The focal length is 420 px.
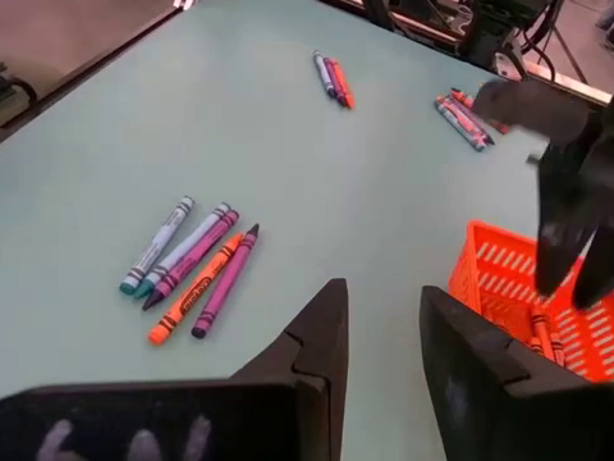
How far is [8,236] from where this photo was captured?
26.4 centimetres

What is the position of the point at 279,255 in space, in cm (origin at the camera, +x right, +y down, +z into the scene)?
(-1.8, 1.8, 29.4)

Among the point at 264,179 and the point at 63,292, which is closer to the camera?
the point at 63,292

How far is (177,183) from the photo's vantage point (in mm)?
319

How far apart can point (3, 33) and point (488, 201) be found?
214.2 centimetres

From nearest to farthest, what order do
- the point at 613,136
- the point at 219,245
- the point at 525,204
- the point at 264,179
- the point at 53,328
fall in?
1. the point at 613,136
2. the point at 53,328
3. the point at 219,245
4. the point at 264,179
5. the point at 525,204

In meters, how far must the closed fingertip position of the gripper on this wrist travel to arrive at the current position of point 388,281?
0.20

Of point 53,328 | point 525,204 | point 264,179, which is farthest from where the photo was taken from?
point 525,204

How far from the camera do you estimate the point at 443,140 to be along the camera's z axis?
0.44 metres

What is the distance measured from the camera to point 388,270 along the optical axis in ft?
1.00

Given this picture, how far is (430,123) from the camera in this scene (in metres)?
0.45

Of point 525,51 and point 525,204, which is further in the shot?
point 525,51

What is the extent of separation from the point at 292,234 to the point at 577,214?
7.31 inches

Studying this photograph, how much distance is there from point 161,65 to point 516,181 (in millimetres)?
374

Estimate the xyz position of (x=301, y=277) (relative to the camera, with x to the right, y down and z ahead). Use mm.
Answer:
(-3, 32, 287)

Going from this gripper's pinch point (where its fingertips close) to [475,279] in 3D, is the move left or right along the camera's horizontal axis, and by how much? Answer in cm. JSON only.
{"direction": "right", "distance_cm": 8.0}

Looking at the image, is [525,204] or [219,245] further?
[525,204]

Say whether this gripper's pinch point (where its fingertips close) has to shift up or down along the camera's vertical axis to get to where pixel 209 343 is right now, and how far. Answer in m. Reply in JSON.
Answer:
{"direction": "down", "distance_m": 0.046}

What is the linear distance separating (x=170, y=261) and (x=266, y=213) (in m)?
0.08

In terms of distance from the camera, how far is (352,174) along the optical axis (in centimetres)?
36.8

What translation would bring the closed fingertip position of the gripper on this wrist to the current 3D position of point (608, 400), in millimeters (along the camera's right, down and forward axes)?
(8, -2, -69)

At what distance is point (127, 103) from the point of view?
365 millimetres

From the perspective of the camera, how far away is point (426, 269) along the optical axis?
31.4 cm

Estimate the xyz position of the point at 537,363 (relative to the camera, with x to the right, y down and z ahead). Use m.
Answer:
(0.036, 0.021, 0.061)

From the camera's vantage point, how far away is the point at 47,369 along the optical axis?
0.724ft

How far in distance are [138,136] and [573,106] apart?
30.3 cm

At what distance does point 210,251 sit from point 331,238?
8.8cm
